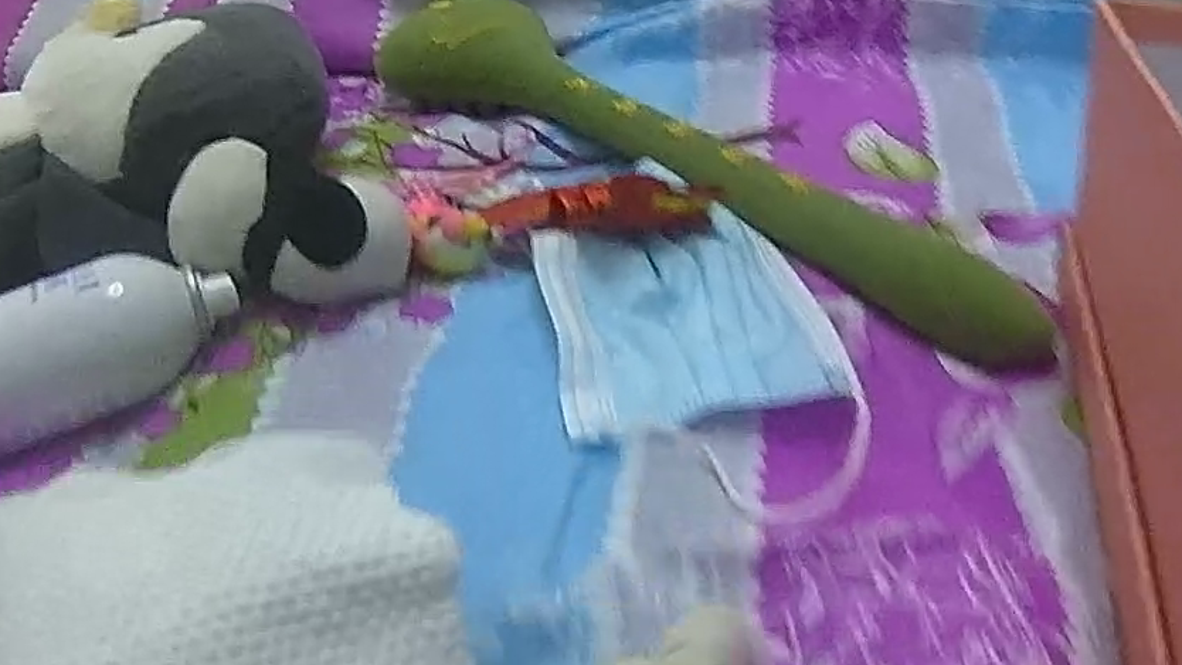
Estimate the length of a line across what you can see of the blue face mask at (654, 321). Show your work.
Physical size: about 9.1 cm
Edges: (558, 339), (810, 294)
Size in pixels = sqrt((810 - 558)^2 + (339 - 294)^2) = 256 px
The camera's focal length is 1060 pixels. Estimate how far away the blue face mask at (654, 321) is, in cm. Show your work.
Depth = focal length * physical size / size in pixels = 1060 * 9.1 / 256 = 37.7 cm
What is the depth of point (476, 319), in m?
0.387
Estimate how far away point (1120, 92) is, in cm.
26.8
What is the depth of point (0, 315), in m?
0.338
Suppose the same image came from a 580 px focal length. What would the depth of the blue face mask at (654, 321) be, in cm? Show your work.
Depth = focal length * physical size / size in pixels = 580 * 9.1 / 256 = 20.6 cm
